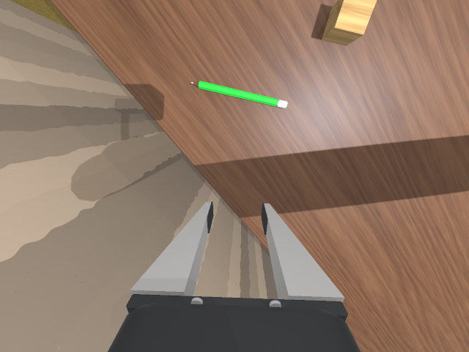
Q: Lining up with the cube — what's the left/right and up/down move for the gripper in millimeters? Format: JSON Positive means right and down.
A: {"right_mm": 97, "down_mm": -161}
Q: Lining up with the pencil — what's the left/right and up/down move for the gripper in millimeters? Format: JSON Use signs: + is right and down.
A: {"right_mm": 2, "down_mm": -103}
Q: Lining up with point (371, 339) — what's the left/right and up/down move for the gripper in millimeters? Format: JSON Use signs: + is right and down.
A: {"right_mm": 270, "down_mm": 341}
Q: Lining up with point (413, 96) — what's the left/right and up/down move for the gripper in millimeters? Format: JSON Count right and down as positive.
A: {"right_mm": 199, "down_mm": -100}
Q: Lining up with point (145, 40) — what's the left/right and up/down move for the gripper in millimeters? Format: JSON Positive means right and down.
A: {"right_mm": -103, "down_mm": -157}
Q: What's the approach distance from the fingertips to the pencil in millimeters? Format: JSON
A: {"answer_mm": 78}
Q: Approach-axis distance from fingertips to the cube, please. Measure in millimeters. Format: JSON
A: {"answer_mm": 59}
